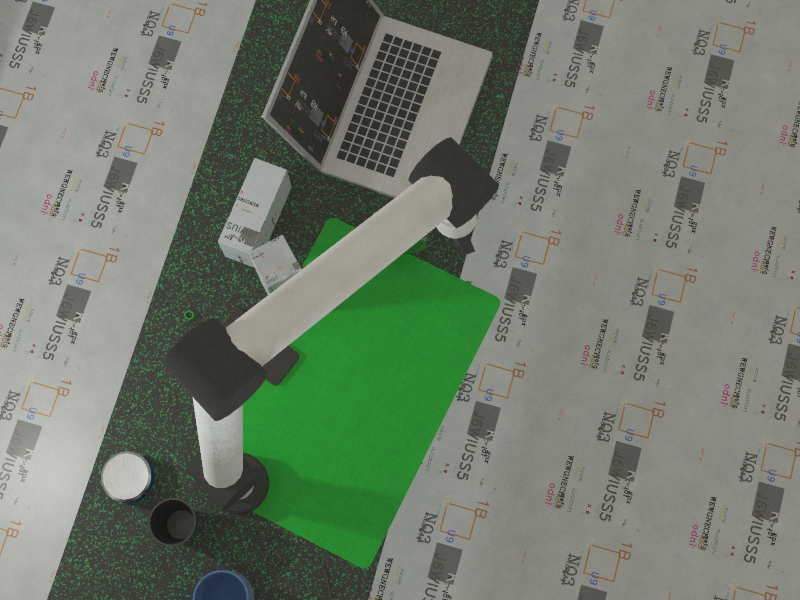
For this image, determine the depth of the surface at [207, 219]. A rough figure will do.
2.1 metres.
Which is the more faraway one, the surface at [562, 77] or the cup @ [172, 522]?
The surface at [562, 77].
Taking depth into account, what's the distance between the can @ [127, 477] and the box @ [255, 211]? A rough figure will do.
0.5 metres.
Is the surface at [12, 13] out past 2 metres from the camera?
Yes.
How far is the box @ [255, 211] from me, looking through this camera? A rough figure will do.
2.0 metres.
